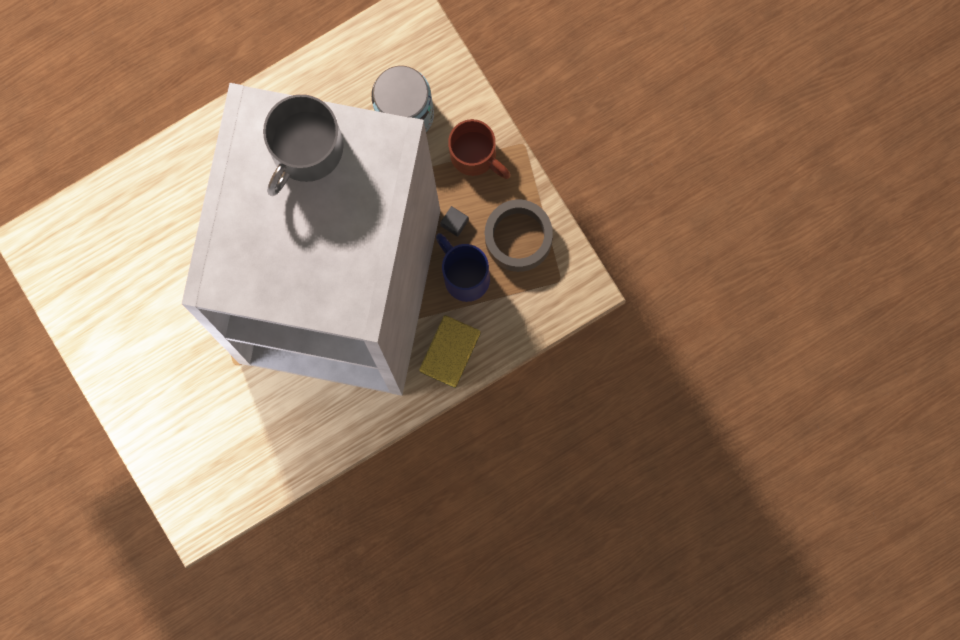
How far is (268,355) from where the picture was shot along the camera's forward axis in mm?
3493

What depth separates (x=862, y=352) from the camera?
13.600 ft

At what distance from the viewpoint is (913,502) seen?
161.69 inches

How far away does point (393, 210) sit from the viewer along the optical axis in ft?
9.60

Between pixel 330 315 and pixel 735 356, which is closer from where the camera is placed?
pixel 330 315

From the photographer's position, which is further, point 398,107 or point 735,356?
point 735,356

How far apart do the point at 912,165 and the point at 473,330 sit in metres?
1.08

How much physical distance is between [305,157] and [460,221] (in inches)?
23.68

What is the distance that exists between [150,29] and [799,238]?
1.22 metres

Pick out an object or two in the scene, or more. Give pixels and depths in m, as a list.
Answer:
- mug [301, 140]: 2.937 m

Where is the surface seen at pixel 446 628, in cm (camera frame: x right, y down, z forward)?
(-5.8, 53.2, 409.1)

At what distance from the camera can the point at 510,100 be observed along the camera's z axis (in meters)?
4.22

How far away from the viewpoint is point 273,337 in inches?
126.06

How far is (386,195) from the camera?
293.0 cm

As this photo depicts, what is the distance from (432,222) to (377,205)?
50.0cm

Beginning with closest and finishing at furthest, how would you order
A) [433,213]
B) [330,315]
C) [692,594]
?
[330,315] → [433,213] → [692,594]

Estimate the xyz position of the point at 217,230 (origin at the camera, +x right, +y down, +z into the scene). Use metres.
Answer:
(-0.324, -0.110, 2.927)

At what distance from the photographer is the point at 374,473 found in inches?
162.64
